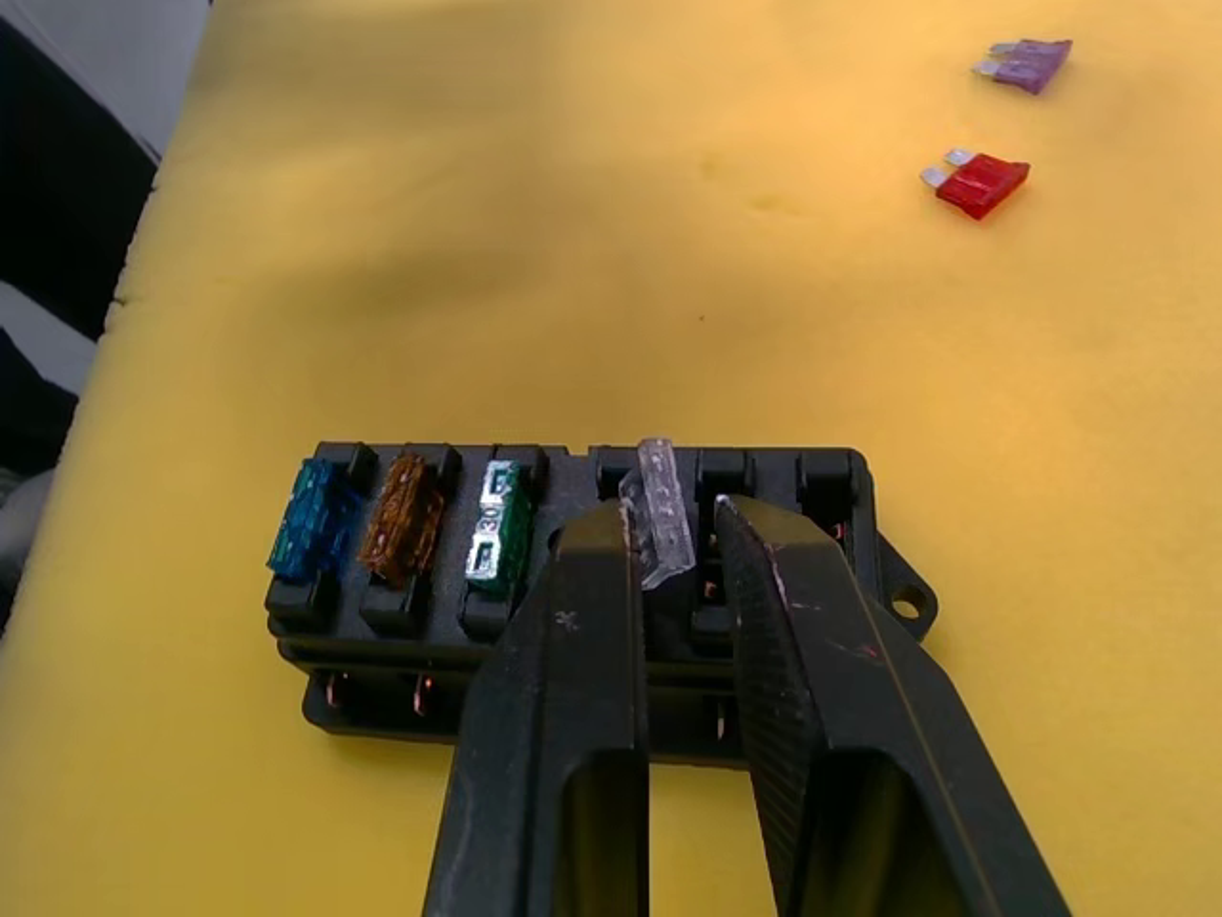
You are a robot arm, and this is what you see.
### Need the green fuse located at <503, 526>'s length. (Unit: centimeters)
2.1 cm

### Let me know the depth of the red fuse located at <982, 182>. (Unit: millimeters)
173 mm

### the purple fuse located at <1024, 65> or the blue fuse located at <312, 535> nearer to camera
The blue fuse

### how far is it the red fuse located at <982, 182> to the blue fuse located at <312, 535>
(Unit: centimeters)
16.2 cm

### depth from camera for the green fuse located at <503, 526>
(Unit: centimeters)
11.3 cm

